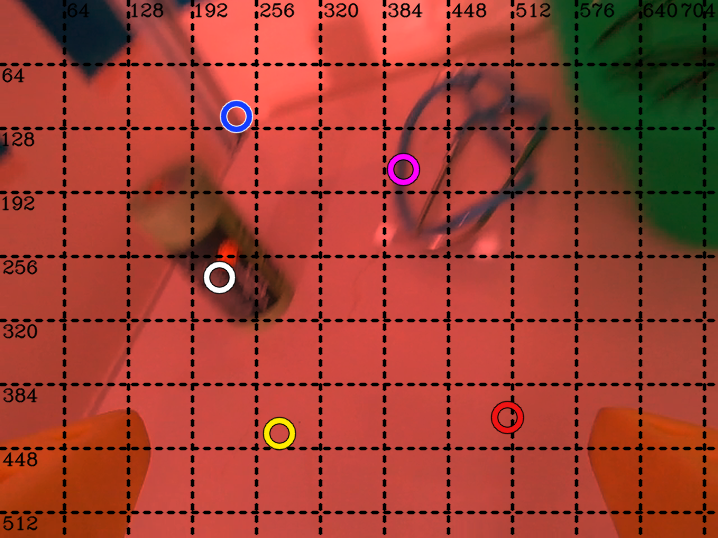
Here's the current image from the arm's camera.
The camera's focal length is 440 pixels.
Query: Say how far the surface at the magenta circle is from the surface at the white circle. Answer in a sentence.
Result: I'd say 16.6 cm.
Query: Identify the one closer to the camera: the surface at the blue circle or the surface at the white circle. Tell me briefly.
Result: Going with the surface at the white circle.
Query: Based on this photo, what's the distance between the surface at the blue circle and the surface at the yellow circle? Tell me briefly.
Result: Somewhere around 46.5 cm.
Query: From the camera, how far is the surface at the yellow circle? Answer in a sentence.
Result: The depth is 23.6 cm.
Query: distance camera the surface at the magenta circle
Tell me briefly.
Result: About 34.4 cm from the camera.
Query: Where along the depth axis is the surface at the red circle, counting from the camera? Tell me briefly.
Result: Roughly 19.7 cm from the viewpoint.
